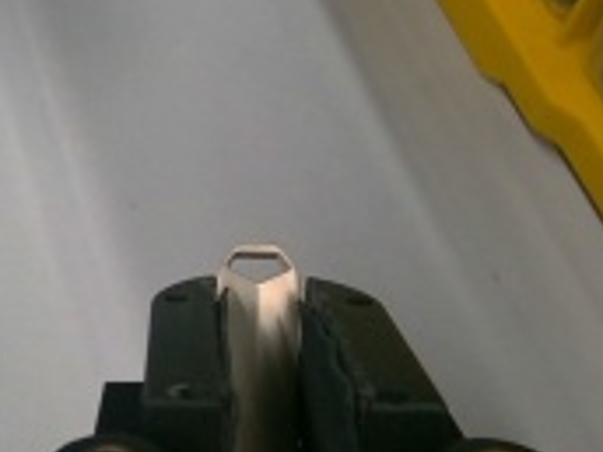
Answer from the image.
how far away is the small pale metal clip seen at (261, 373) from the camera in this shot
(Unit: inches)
3.6 in

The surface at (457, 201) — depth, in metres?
0.229 m

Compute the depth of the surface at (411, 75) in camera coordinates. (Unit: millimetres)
246 mm

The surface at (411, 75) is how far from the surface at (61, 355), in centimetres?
13.6 cm

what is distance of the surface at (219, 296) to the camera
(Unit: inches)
3.7 in

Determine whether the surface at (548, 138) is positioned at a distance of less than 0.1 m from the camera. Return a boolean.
false

